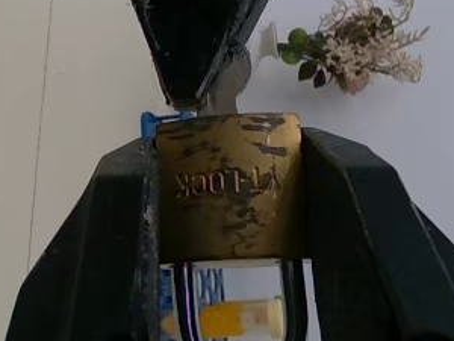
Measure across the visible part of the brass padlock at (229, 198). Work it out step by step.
Real span ~ 2.2 cm
Edge pixels: (227, 116), (231, 258)
Span in the image = sqrt((231 - 227)**2 + (258 - 116)**2) = 142 px
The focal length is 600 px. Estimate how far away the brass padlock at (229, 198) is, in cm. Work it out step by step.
Distance from the camera = focal length * real span / span in the image = 600 * 2.2 / 142 = 9.3 cm
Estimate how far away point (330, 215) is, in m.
0.083
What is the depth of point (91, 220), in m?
0.072
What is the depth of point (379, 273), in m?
0.063
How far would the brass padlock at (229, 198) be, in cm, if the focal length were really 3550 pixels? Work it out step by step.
Distance from the camera = focal length * real span / span in the image = 3550 * 2.2 / 142 = 55.0 cm
